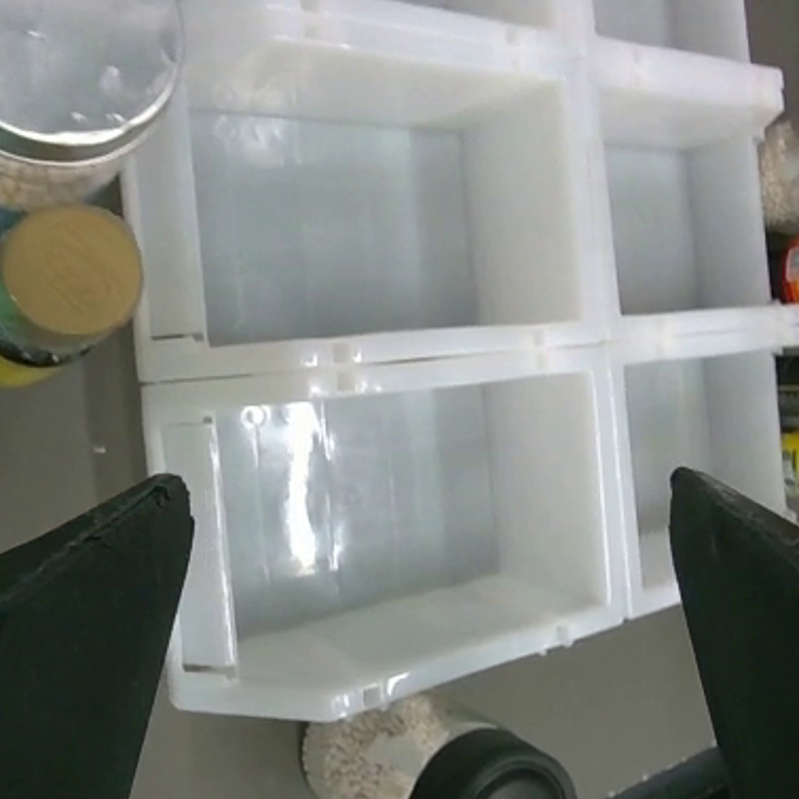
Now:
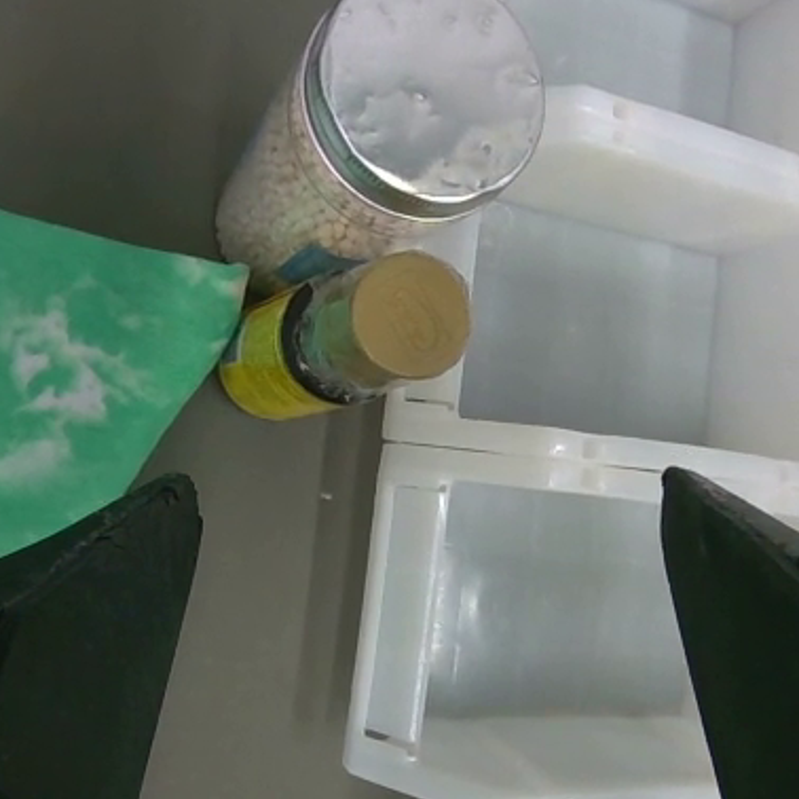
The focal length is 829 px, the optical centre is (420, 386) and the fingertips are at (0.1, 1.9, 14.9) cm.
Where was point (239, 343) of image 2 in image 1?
out of view
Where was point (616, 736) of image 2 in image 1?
[437, 607]
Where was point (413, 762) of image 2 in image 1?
[235, 683]
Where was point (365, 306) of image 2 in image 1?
[16, 272]
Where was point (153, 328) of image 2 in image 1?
out of view
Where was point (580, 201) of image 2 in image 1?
[300, 100]
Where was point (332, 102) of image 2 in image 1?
out of view
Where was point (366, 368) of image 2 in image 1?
[40, 333]
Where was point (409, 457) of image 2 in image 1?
[168, 396]
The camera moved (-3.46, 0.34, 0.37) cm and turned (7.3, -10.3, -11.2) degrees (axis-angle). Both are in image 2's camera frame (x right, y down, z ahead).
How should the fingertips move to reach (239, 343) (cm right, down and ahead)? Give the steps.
Same point in image 1: out of view, so can't triangulate
Depth by eye ≈ 26.5 cm
Right of the camera = (x - centre x) * depth / focal length = (239 - 420) * 26.5 / 829 = -5.8 cm
Down from the camera = (y - centre y) * depth / focal length = (343 - 386) * 26.5 / 829 = -1.4 cm
From the fingertips = (right, down, depth) - fingertips = (-5.8, -1.4, 26.5) - (0.1, 1.9, 14.9) = (-5.9, -3.3, 11.6) cm
Would closing now pinch that exact spot? no
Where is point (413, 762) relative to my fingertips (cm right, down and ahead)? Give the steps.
Same point in image 1: (235, 683)
Lens distortion: small
Corrected for the turn = (235, 683) rotated by (-7.3, 10.3, 11.2) degrees = (315, 768)
Disparity in x = 315 - 413 = -98 px
Pixels from centre = 315 - 420 = -105 px
Depth = (focal length * move right - pixels from centre * move ahead) / disparity = (829 * (-3.46) - (-105) * 0.37) / (-98) = (-2868.34 - (-38.85)) / (-98) = -2829.49 / (-98) = 28.9 cm
Right of the camera = (x - centre x) * depth / focal length = (413 - 420) * 28.9 / 829 = -0.2 cm
Down from the camera = (y - centre y) * depth / focal length = (762 - 386) * 28.9 / 829 = 13.1 cm
From the fingertips = (right, down, depth) - fingertips = (-0.2, 13.1, 28.9) - (0.1, 1.9, 14.9) = (-0.3, 11.2, 14.0) cm
Would closing now pinch that exact spot? no
